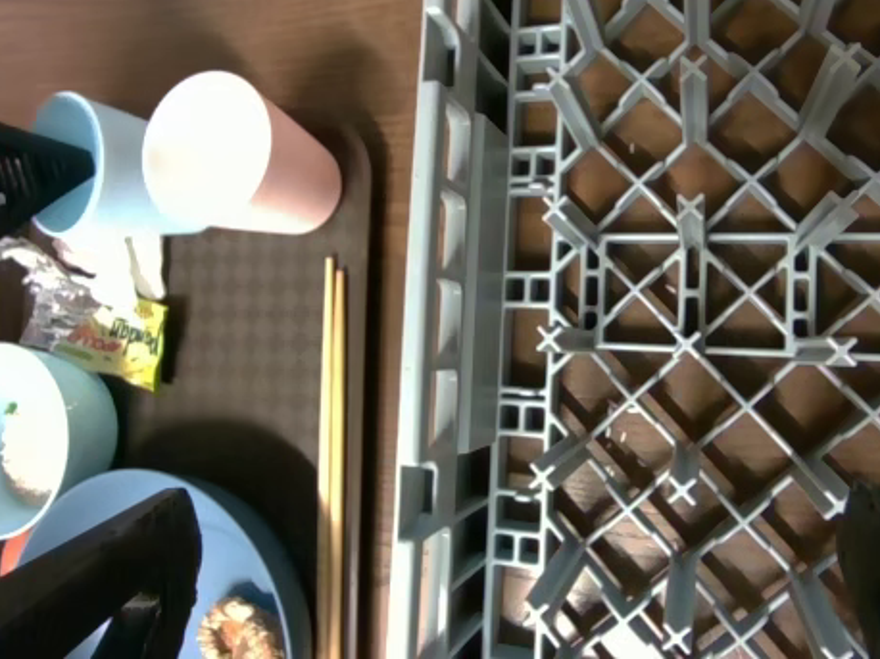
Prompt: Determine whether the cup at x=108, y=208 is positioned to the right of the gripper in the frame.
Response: no

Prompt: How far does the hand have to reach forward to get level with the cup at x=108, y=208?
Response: Approximately 244 mm.

